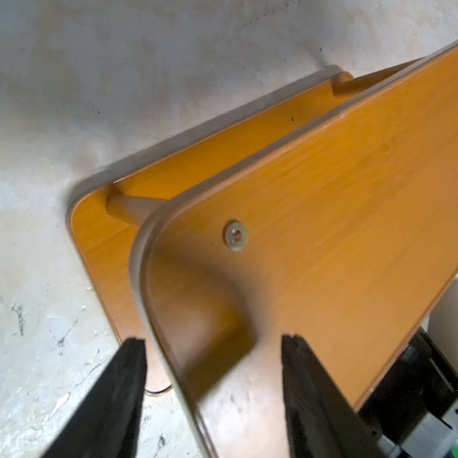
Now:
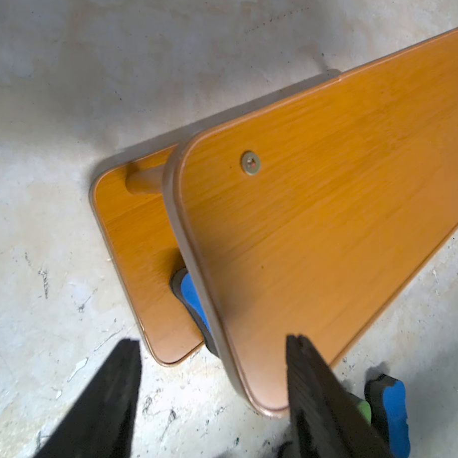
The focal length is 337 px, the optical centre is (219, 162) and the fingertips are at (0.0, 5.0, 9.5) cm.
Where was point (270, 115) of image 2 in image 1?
[260, 172]
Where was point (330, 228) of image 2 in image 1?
[328, 293]
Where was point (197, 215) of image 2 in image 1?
[170, 309]
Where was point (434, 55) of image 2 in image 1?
[445, 72]
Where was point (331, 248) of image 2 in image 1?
[329, 315]
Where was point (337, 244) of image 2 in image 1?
[335, 309]
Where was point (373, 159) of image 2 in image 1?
[378, 203]
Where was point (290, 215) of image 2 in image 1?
[282, 288]
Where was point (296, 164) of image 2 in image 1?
[289, 226]
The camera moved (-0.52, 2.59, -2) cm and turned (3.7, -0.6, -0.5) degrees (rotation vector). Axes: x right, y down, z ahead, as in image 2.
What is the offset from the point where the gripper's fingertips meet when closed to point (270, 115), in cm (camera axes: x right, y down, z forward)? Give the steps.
Same point in image 1: (260, 172)
Lens distortion: small
Without the rotation = (260, 172) rotated by (-3.7, 0.6, 0.5) degrees = (264, 194)
Parallax in y = 194 - 115 = 79 px
Pixels from centre = 194 - 162 = 32 px
Depth = (focal length * move down - pixels from centre * move ahead) / parallax = (337 * 2.59 - 32 * (-2)) / 79 = (872.83 - (-64)) / 79 = 936.83 / 79 = 11.9 cm
Right of the camera = (x - centre x) * depth / focal length = (270 - 219) * 11.9 / 337 = 1.8 cm
Down from the camera = (y - centre y) * depth / focal length = (115 - 162) * 11.9 / 337 = -1.7 cm
Offset = (right, down, depth) - fingertips = (1.8, -1.7, 11.9) - (0.0, 5.0, 9.5) = (1.8, -6.7, 2.4) cm
Would closing now pinch that exact spot? no
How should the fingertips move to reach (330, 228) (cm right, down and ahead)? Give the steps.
Same point in image 1: (328, 293)
Lens distortion: small
Without the rotation = (328, 293) rotated by (-3.7, 0.6, 0.5) degrees = (334, 320)
Parallax in y = 320 - 228 = 92 px
Pixels from centre = 320 - 162 = 158 px
Depth = (focal length * move down - pixels from centre * move ahead) / parallax = (337 * 2.59 - 158 * (-2)) / 92 = (872.83 - (-316)) / 92 = 1188.83 / 92 = 12.9 cm
Right of the camera = (x - centre x) * depth / focal length = (330 - 219) * 12.9 / 337 = 4.2 cm
Down from the camera = (y - centre y) * depth / focal length = (228 - 162) * 12.9 / 337 = 2.5 cm
Offset = (right, down, depth) - fingertips = (4.2, 2.5, 12.9) - (0.0, 5.0, 9.5) = (4.2, -2.5, 3.4) cm
Would closing now pinch that exact spot? no
